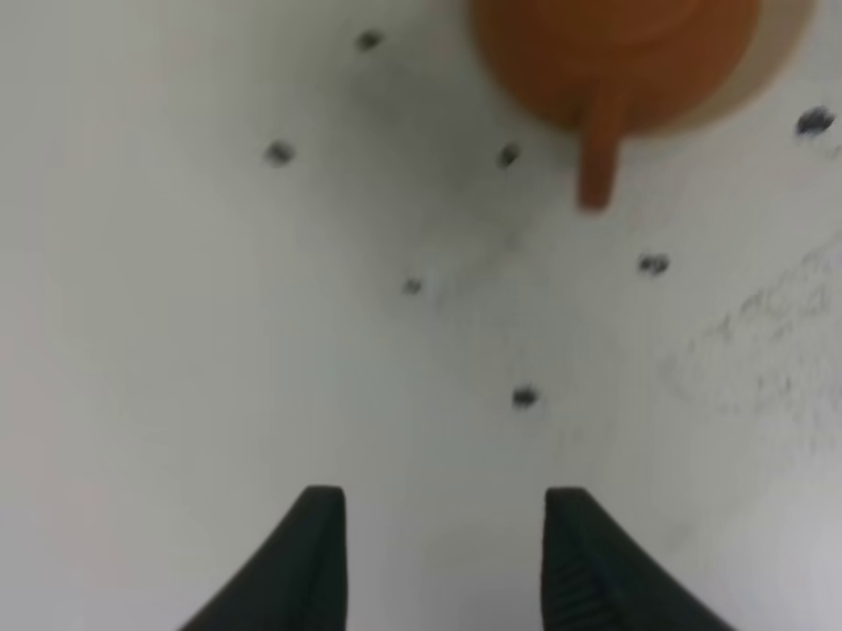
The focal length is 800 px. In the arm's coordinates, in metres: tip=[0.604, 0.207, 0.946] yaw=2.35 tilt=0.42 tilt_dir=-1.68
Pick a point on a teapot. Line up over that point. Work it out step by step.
Teapot: at (620, 45)
Spot straight below the gripper: (570, 358)
Error right in the image ≈ 0.018 m
Error up in the image ≈ 0.111 m
Image right, in the arm's axes = (cos(yaw), sin(yaw)) = (cos(2.35), sin(2.35)) = (-0.703, 0.711)
Image up, in the arm's axes = (-sin(yaw), cos(yaw)) = (-0.711, -0.703)
Move = error right × image right + error up × image up = 0.018 × (-0.703, 0.711) + 0.111 × (-0.711, -0.703) = (-0.092, -0.065) m
New position = tip + move = (0.604, 0.207) + (-0.092, -0.065) = (0.512, 0.142) m
Length of the move = √((-0.092)² + (-0.065)²) = 0.113 m
Lined up to begin with (within 0.02 m)? 0.113 ≥ 0.02, so no
